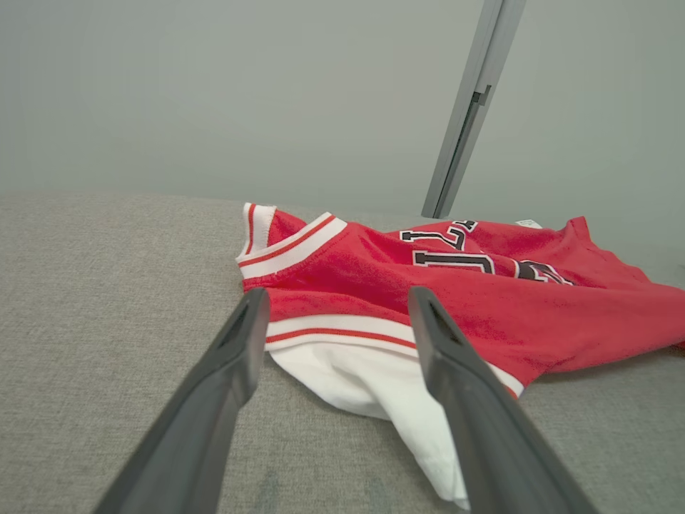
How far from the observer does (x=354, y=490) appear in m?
0.151

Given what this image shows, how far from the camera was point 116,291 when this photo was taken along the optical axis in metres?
0.238

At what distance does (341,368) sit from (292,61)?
1.800 feet

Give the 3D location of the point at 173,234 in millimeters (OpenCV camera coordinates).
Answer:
(-150, -20, 312)

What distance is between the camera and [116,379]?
181 millimetres

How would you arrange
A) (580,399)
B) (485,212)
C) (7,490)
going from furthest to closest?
1. (485,212)
2. (580,399)
3. (7,490)

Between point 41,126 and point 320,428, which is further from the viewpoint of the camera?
point 41,126

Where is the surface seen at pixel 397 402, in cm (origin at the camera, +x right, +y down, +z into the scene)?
(2.7, 7.2, 16.8)

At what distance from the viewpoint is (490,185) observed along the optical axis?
28.81 inches

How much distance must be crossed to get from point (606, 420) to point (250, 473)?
0.203 meters

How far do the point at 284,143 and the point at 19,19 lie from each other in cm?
42.8

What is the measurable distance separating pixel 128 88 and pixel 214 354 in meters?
0.664

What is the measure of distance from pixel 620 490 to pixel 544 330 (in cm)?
9.0

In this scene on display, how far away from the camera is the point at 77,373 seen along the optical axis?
0.181 meters

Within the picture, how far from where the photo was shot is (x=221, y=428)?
0.067m

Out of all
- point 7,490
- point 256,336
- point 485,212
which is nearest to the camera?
point 256,336

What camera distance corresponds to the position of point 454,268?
0.227m

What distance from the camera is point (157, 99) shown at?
59.1 centimetres

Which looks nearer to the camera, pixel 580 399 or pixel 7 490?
pixel 7 490

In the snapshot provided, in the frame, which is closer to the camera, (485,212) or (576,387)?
(576,387)

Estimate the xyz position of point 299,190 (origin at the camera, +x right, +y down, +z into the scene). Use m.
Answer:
(-0.084, -0.130, 0.695)

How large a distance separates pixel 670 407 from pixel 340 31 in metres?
0.612

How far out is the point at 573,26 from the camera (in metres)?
0.583
